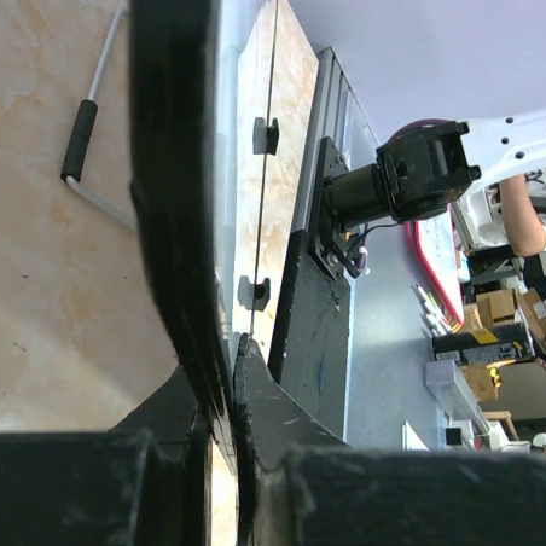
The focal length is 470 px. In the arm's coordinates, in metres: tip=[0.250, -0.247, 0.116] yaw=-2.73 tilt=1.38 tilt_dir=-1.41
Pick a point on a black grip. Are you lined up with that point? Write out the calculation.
Black grip: at (86, 115)
Spot straight below the gripper: (38, 389)
Offset right in the image ≈ 0.001 m
Offset up in the image ≈ 0.155 m
Image right, in the arm's axes = (cos(yaw), sin(yaw)) = (cos(-2.73), sin(-2.73)) = (-0.916, -0.400)
Image up, in the arm's axes = (-sin(yaw), cos(yaw)) = (0.400, -0.916)
Move = offset right · image right + offset up · image up = 0.001 · (-0.916, -0.400) + 0.155 · (0.400, -0.916) = (0.061, -0.142) m
Target = tip + move = (0.250, -0.247) + (0.061, -0.142) = (0.311, -0.389) m
Distance to move = √(0.061² + (-0.142)²) = 0.155 m
Lined up (within 0.02 m)? 0.155 ≥ 0.02, so no
